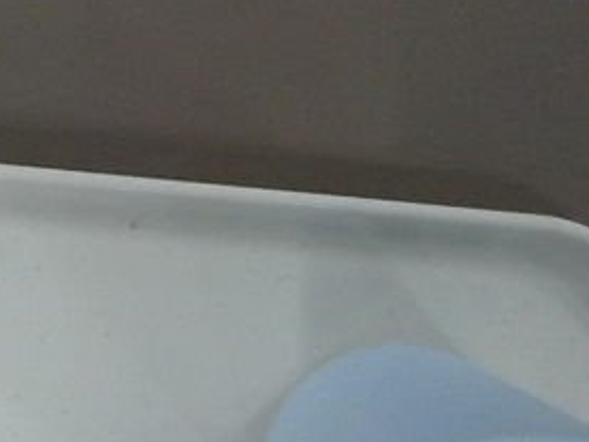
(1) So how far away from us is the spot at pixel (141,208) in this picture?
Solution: about 21.5 cm
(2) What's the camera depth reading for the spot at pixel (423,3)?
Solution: about 22.0 cm
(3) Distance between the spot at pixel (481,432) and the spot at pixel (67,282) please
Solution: about 9.0 cm
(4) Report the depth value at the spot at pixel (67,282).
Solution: about 21.7 cm
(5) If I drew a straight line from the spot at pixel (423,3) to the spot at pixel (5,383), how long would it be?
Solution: about 12.4 cm
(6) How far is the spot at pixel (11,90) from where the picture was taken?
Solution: about 21.1 cm
